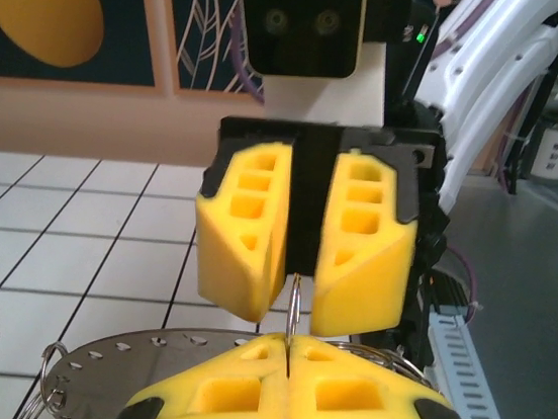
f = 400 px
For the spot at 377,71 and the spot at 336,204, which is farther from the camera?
spot at 377,71
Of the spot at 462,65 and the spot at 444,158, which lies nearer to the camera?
spot at 444,158
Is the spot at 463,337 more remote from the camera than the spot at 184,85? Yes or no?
no
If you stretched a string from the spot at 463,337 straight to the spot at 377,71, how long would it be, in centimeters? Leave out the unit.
37.6
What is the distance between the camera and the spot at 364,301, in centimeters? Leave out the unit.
10.6
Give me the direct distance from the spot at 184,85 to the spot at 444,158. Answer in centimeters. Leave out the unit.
58.6
